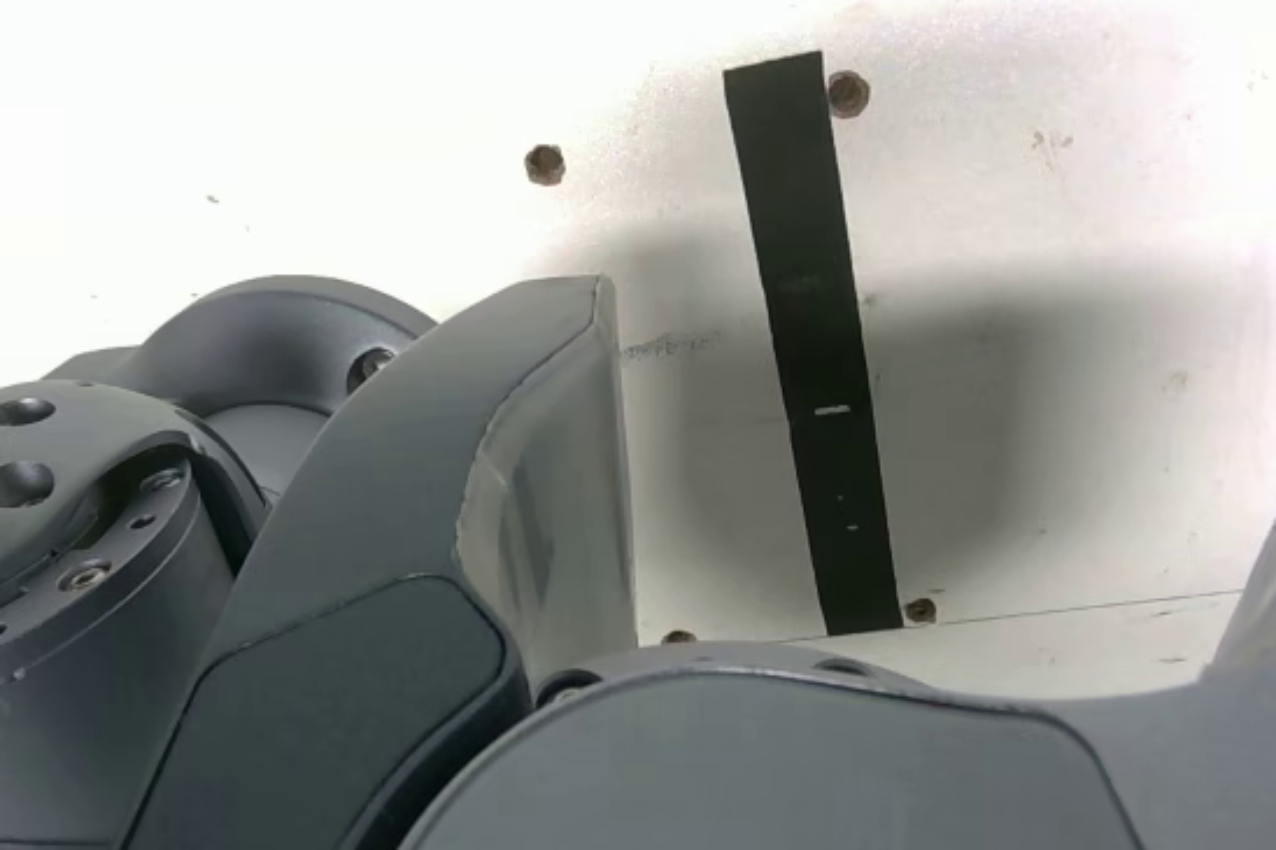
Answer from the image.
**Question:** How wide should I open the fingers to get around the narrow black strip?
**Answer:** 2.0 cm.

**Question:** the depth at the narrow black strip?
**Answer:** 20.9 cm.

